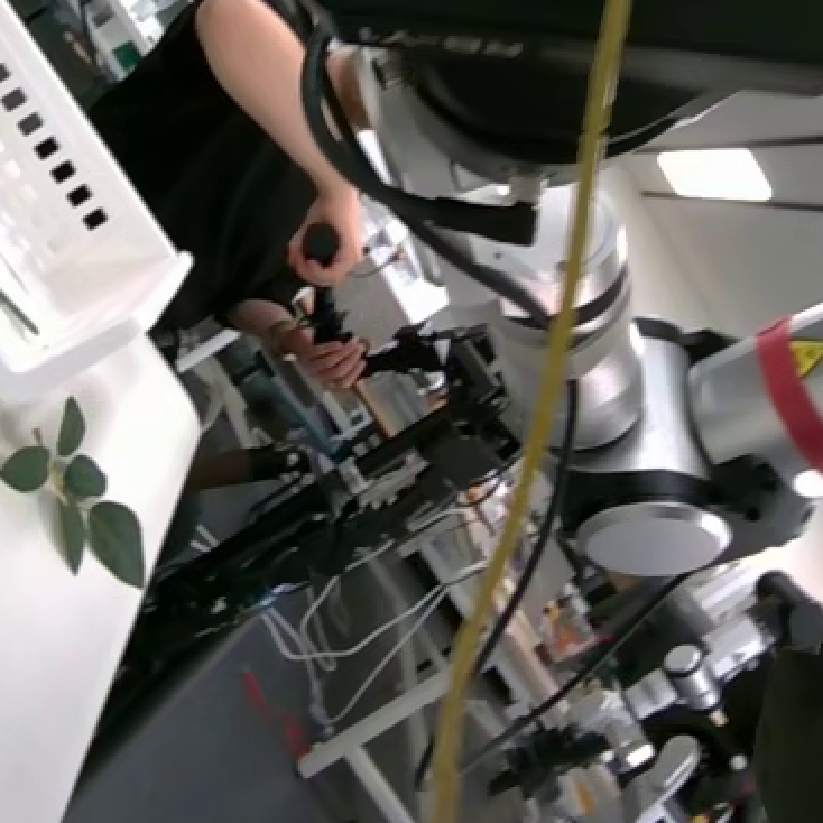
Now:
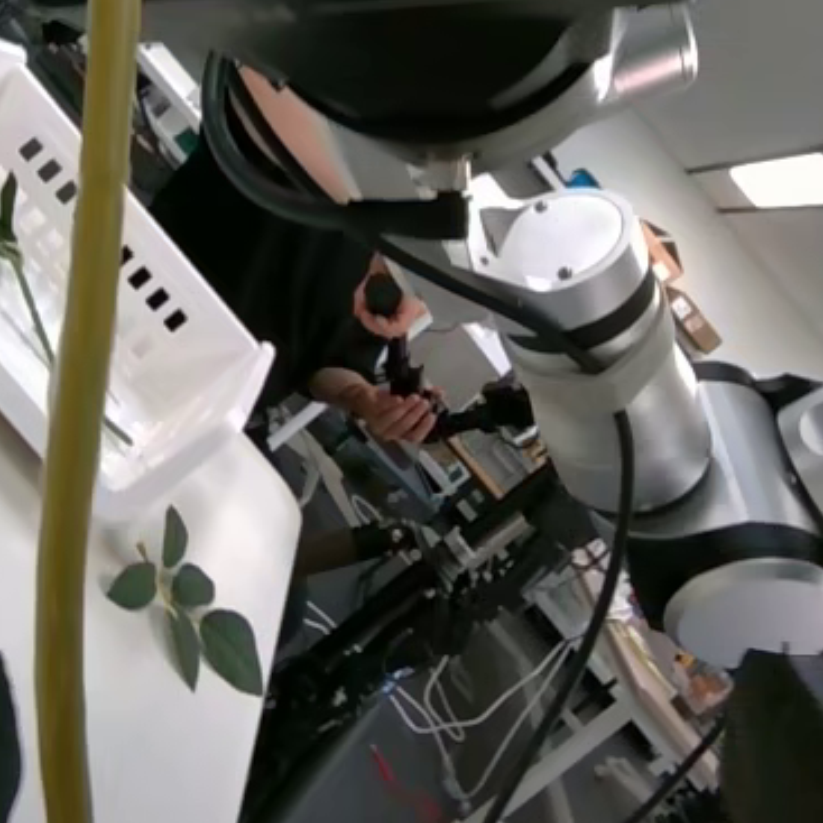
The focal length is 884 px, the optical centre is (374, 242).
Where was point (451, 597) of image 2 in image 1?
[338, 521]
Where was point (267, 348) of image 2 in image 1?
[185, 258]
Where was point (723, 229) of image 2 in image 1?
[642, 212]
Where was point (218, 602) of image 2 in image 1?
[109, 494]
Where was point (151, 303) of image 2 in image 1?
[72, 199]
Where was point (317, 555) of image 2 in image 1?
[212, 471]
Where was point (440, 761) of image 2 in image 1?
[309, 687]
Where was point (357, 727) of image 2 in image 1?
[233, 636]
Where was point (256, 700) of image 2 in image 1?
[136, 592]
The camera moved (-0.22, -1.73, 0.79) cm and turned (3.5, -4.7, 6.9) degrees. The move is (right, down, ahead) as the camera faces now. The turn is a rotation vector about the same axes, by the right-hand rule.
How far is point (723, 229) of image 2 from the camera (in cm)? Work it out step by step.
Same point in image 1: (642, 212)
Lens distortion: small
Without the rotation = (642, 212) rotated by (-3.5, 4.7, -6.9) degrees = (720, 229)
Parallax in x = 720 - 723 = -3 px, too small to triangulate
Estimated depth: about 587.1 cm
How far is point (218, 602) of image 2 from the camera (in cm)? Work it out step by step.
Same point in image 1: (109, 494)
Lens distortion: small
Without the rotation = (109, 494) rotated by (-3.5, 4.7, -6.9) degrees = (217, 574)
Parallax in y = 574 - 602 = -28 px
Pixels from centre = 574 - 242 = 332 px
Depth = (focal length * move down - pixels from centre * move ahead) / parallax = (884 * (-1.73) - 332 * 0.79) / (-28) = (-1529.32 - 262.28) / (-28) = -1791.6 / (-28) = 64.0 cm
